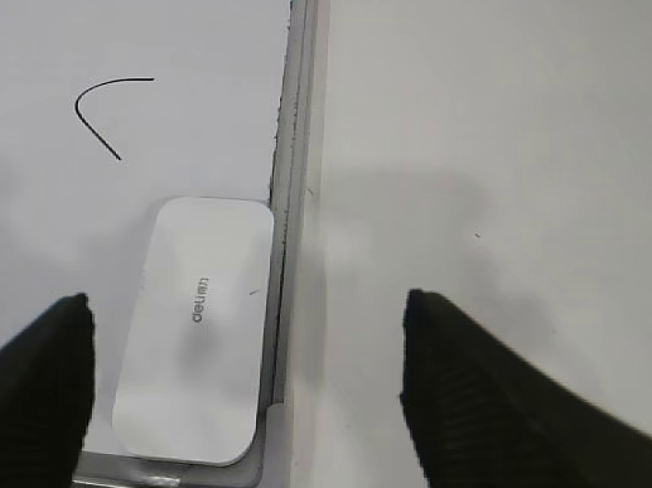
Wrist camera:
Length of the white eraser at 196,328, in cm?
It's 12.7 cm long.
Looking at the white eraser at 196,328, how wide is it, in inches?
I'd estimate 2.3 in.
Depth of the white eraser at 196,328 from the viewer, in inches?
10.9 in from the camera.
